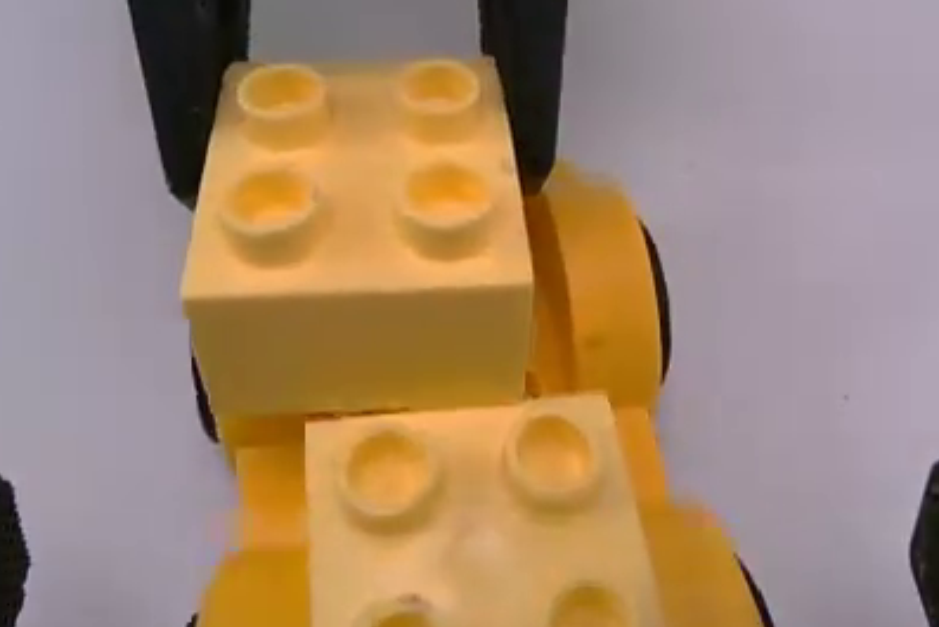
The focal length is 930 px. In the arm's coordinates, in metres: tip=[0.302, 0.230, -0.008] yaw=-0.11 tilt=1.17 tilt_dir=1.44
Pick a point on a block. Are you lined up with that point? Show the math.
Block: at (358, 280)
Where the gripper would land if it went straight down: (466, 519)
Gap right in the image ≈ -0.012 m
Gap up in the image ≈ 0.014 m
Image right, in the arm's axes = (cos(yaw), sin(yaw)) = (cos(-0.11), sin(-0.11)) = (0.994, -0.110)
Image up, in the arm's axes = (-sin(yaw), cos(yaw)) = (0.110, 0.994)
Move = gap right × image right + gap up × image up = -0.012 × (0.994, -0.110) + 0.014 × (0.110, 0.994) = (-0.010, 0.015) m
Goal = tip + move = (0.302, 0.230) + (-0.010, 0.015) = (0.292, 0.245) m
Distance to move = √((-0.010)² + 0.015²) = 0.018 m
Lined up (within 0.02 m)? 0.018 < 0.02, so yes
